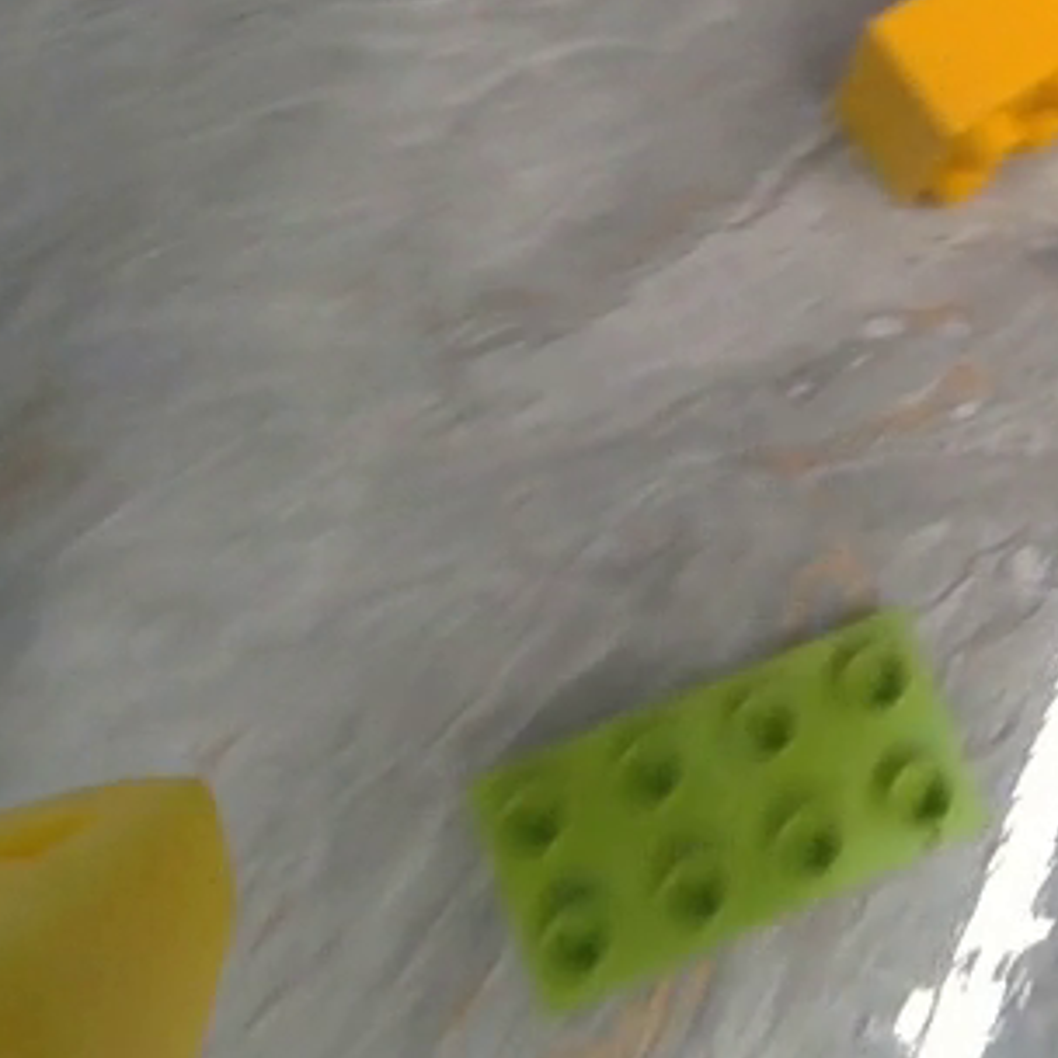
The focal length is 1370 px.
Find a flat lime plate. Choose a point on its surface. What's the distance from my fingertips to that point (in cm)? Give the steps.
Where the fingertips would meet: pixel (753, 856), depth ≈ 9.3 cm
Flat lime plate: pixel (725, 805), depth ≈ 17.9 cm
Ahead = object depth - fingertip depth = 17.9 - 9.3 = 8.6 cm
Right of the fingertips ≈ -0.2 cm
Down from the fingertips ≈ 2.6 cm
Total distance = √(ahead² + right² + down²) = √(8.6² + (-0.2)² + 2.6²) = 9.0 cm
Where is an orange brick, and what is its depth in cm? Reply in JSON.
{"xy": [1031, 29], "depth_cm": 18.2}
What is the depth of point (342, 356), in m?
0.20
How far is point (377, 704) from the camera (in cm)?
18.6
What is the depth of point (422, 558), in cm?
19.1
